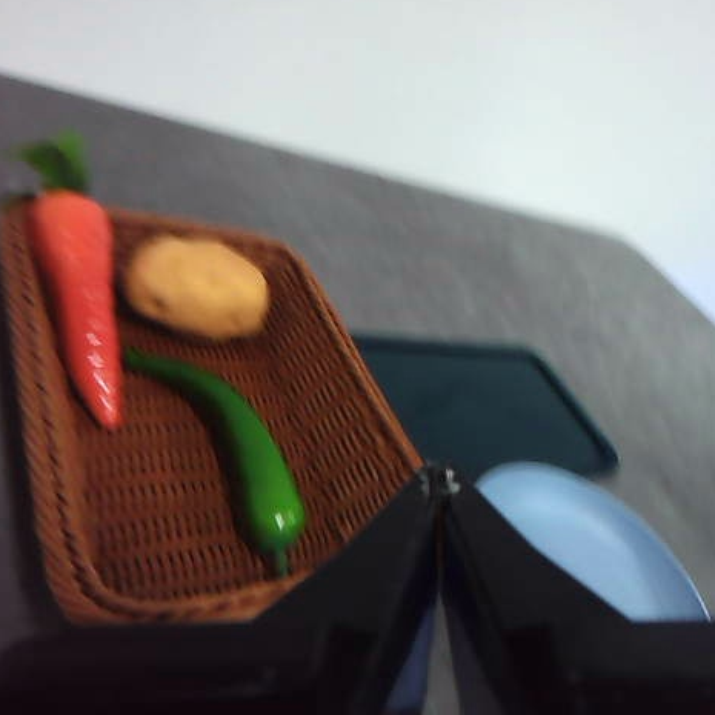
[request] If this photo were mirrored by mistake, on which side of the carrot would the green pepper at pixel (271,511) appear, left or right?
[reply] left
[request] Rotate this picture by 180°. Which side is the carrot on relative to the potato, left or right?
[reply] right
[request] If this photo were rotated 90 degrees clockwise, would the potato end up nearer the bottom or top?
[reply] top
